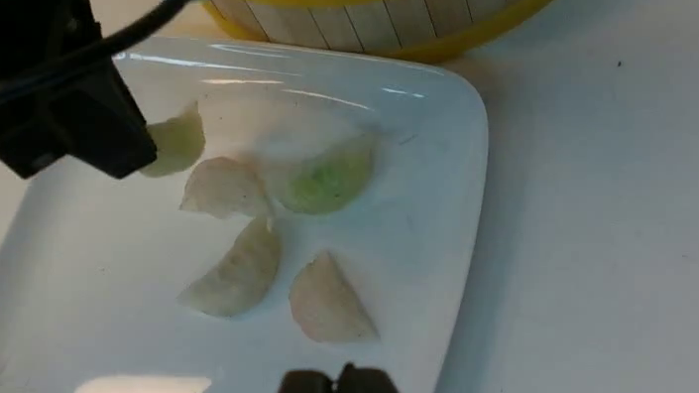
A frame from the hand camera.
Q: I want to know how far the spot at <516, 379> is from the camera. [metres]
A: 0.379
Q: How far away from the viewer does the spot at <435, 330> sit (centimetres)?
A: 38.8
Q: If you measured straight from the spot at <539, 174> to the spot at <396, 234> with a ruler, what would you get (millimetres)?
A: 71
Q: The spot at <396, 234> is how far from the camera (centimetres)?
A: 41.6
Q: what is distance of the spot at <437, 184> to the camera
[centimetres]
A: 41.9
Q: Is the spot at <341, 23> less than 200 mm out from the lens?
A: no
